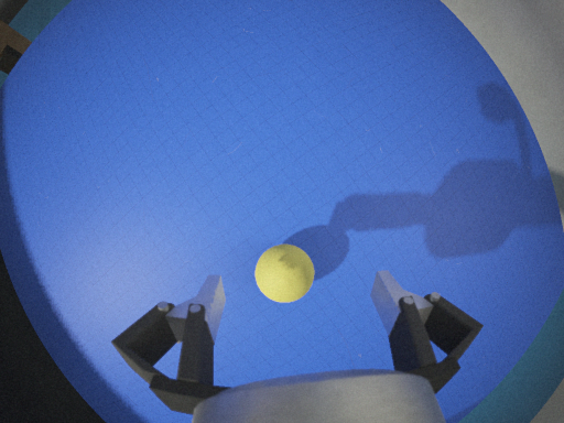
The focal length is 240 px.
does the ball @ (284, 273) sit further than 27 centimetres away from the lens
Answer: no
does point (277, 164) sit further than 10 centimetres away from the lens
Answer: yes
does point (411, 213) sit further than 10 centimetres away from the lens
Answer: yes
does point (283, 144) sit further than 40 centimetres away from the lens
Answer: no
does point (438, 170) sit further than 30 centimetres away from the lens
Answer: no
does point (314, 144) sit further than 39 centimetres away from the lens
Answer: no
